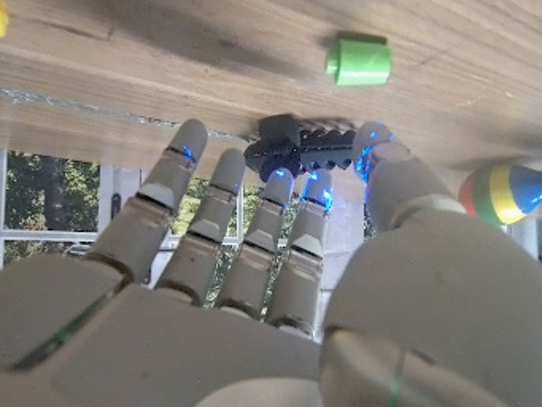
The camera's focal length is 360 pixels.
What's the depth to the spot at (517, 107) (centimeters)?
21.4 centimeters
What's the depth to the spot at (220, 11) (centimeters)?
15.3 centimeters
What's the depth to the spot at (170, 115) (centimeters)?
28.6 centimeters
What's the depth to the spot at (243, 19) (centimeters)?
15.7 centimeters
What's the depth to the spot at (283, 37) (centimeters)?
16.6 centimeters
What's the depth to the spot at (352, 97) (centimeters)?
22.2 centimeters
